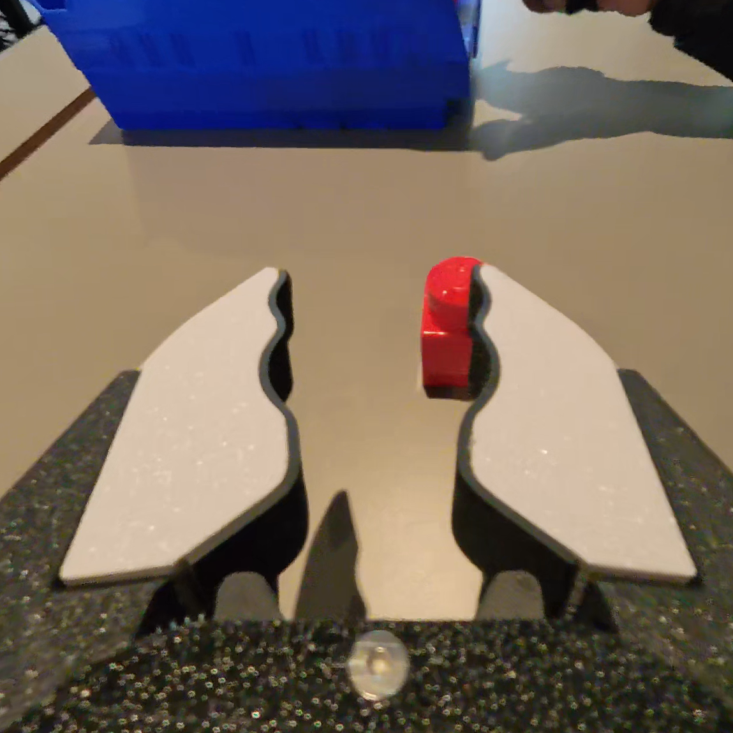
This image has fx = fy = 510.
Depth comparison between point <199, 408> and point <690, 548>: which is farther?
Answer:
That would be point <199, 408>.
Guess how far point <487, 255> is from the lens.
Answer:
It's 11.0 inches away.
Which is nearer to us in this shot, point <501, 125> or point <662, 494>?
Answer:
The closer one is point <662, 494>.
depth from camera for point <597, 74>
Answer:
I'd say 14.9 inches.
Distance of point <575, 169> from the lens?
Answer:
Around 12.4 inches.
Tell me how far it is between point <597, 74> and point <662, 494>.
Answer:
Roughly 16.5 inches in a straight line.
Not the pixel distance, the real one: how far is point <501, 125> from point <690, 548>?
Answer:
Looks like 13.9 inches.
